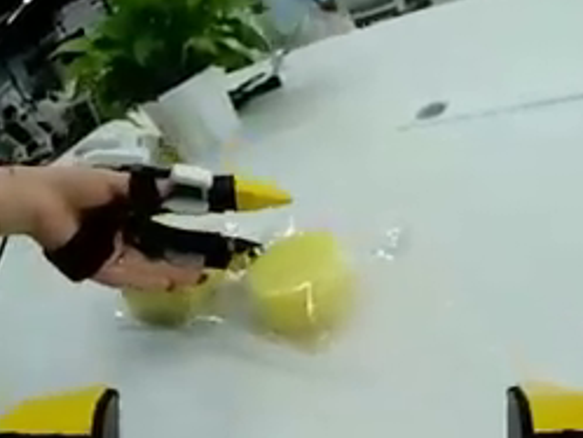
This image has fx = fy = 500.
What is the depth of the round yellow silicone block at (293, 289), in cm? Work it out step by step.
Real span: about 7.6 cm
Opposite edges: (253, 306), (349, 268)
Span in pixels = sqrt((349 - 253)^2 + (306 - 268)^2) = 103 px
Depth = focal length * real span / span in pixels = 500 * 7.6 / 103 = 36.9 cm
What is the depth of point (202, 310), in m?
0.428
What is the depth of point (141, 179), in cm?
37.1
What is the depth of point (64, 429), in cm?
8.2
